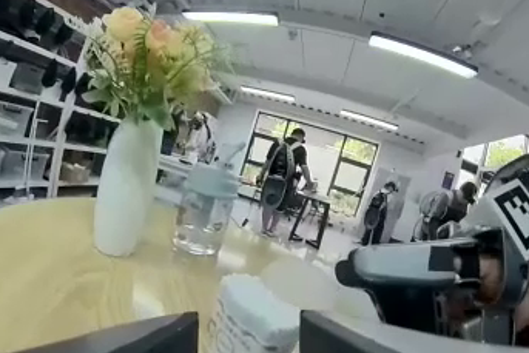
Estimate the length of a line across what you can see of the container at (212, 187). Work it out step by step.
Real size ~ 8.5 cm
Edge pixels: (180, 202), (229, 217)
Size in the image = sqrt((229 - 180)**2 + (217 - 202)**2) = 51 px
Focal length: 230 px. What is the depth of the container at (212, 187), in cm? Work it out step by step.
Depth = focal length * real size / size in the image = 230 * 8.5 / 51 = 38.3 cm
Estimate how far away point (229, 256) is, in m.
0.412
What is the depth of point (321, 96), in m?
4.473
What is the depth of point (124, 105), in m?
0.239
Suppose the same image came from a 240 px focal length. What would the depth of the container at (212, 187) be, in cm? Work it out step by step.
Depth = focal length * real size / size in the image = 240 * 8.5 / 51 = 40.0 cm
